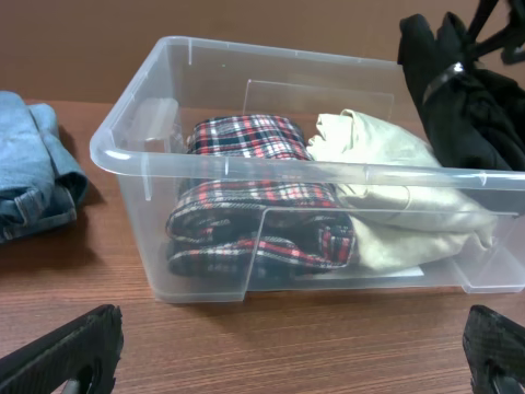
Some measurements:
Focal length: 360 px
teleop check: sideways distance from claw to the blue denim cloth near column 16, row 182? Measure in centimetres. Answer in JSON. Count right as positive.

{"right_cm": -20.0}

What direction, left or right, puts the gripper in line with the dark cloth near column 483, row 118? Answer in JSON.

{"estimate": "right"}

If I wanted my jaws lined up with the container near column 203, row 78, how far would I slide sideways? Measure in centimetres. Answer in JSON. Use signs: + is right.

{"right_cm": -10.9}

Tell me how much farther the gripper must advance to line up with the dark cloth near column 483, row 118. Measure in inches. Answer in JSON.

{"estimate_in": 8.4}

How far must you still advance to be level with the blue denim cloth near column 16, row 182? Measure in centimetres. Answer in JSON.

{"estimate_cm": 16.0}

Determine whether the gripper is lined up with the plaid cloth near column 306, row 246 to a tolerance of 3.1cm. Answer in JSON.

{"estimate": false}

